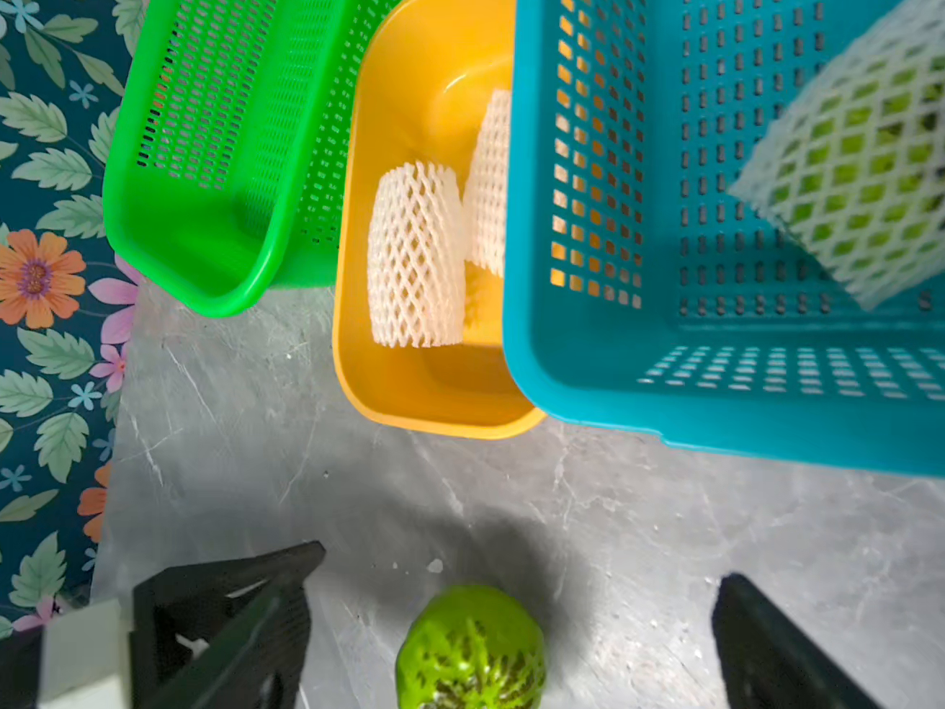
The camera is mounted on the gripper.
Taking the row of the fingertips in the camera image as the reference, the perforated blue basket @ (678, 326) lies above it.
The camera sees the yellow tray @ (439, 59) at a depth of 333 mm.
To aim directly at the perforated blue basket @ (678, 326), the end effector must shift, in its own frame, down.
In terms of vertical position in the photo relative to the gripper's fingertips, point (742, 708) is further down.
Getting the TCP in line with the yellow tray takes 42 mm left and 92 mm up.
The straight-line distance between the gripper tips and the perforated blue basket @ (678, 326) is 193 mm.
